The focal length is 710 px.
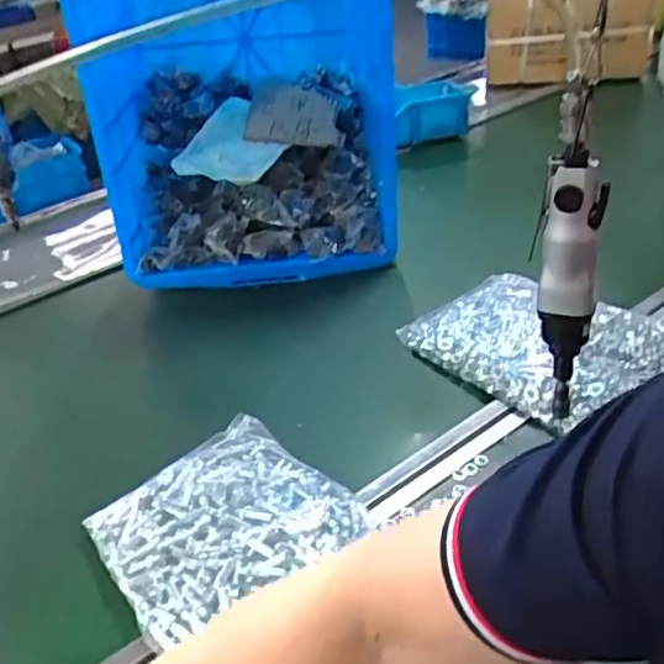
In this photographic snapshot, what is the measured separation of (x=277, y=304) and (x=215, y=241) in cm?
12.9

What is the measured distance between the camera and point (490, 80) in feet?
5.993

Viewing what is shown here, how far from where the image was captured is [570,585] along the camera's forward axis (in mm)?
317

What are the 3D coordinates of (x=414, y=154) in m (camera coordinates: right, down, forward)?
(0.161, -0.348, 1.384)

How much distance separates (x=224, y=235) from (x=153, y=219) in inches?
4.32

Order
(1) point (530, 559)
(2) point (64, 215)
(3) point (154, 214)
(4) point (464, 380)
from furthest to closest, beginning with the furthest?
(2) point (64, 215) > (3) point (154, 214) > (4) point (464, 380) > (1) point (530, 559)

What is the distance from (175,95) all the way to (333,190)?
30.2 cm

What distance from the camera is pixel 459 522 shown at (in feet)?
1.146

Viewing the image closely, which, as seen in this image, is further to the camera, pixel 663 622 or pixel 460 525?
pixel 460 525

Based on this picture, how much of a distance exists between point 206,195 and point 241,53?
0.936 ft

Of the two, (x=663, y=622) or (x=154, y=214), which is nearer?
(x=663, y=622)

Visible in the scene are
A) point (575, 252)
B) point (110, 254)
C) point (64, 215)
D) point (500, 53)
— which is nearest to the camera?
point (575, 252)

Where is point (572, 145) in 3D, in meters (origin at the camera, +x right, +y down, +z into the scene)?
(0.192, -0.149, 0.564)

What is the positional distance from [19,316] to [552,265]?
0.774 m

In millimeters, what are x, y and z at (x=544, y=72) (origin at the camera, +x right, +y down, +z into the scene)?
(609, -743, 2017)

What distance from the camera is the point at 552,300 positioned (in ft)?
1.989

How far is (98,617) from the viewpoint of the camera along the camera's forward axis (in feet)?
1.885

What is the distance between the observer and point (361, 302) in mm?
1041

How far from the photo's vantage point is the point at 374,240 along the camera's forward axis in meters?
1.008

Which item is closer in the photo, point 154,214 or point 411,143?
point 154,214

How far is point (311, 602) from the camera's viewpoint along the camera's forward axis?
1.217 ft

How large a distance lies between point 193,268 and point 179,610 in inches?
21.00

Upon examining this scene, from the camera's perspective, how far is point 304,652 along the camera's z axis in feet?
1.206
